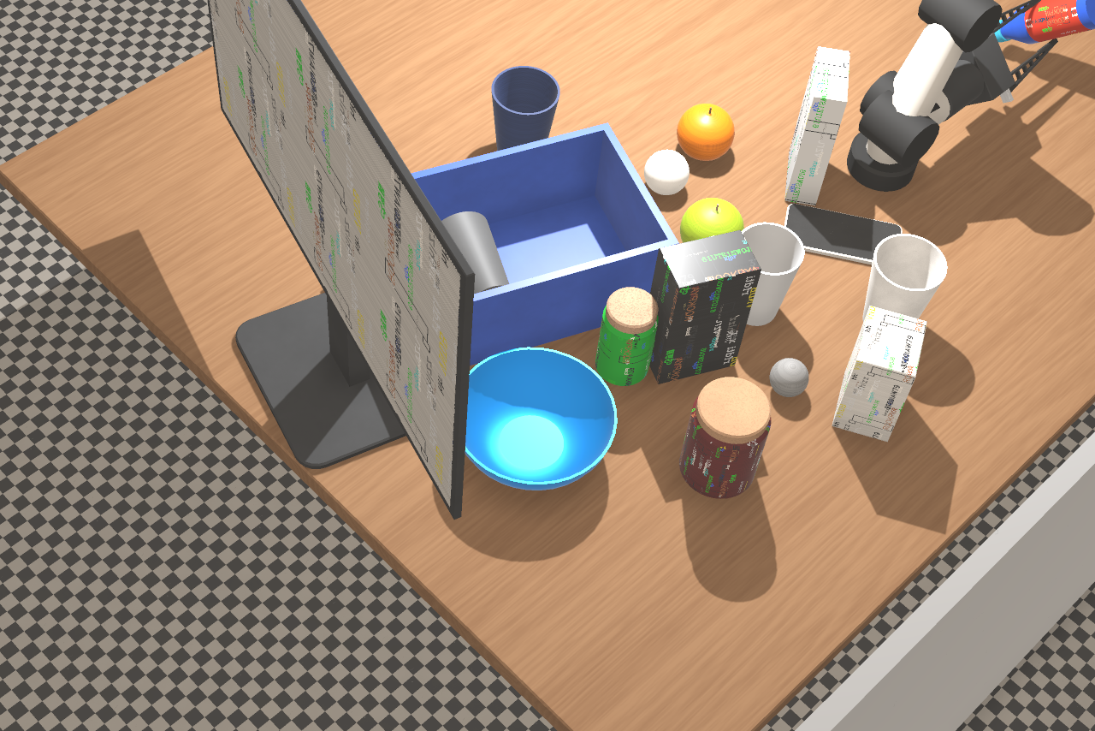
Operator: What distance is the box near (701, 305) from the camera at?
A. 8.53 metres B. 3.91 metres C. 1.79 metres D. 0.82 metres
Robot: C
Operator: If I'm looking through this camera, how far away is point (175, 23)?
A. 2.01 metres B. 4.72 metres C. 3.08 metres
Robot: C
Operator: Has the ball near (666, 172) got more than 3 metres of space between it and the camera?
A. Yes B. No
Robot: B
Operator: What's the range from the camera to the cup near (526, 98)?
A. 2.06 metres B. 1.00 metres
Robot: A
Operator: Give the depth of point (587, 440) relative to the camera.
A. 1.82 metres B. 1.21 metres
Robot: A
Operator: Which has the larger depth value, point (704, 650) or point (980, 65)?
A. point (704, 650) B. point (980, 65)
Robot: B
Operator: How much distance separates the camera from point (720, 463)?
A. 9.82 metres B. 3.10 metres C. 5.52 metres D. 1.75 metres
Robot: D
Operator: What depth would a depth sensor at the camera report for point (992, 8)?
A. 1.09 metres B. 1.92 metres C. 3.40 metres
Robot: B
